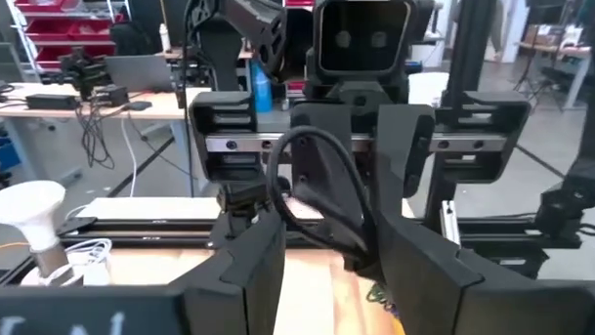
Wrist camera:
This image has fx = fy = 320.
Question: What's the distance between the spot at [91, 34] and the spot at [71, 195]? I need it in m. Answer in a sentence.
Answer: I'd say 2.53m.

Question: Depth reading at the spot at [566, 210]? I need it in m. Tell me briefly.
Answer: Roughly 0.55m.

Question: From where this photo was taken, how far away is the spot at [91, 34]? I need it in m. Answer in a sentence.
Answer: The camera is 3.93m from the spot at [91, 34].

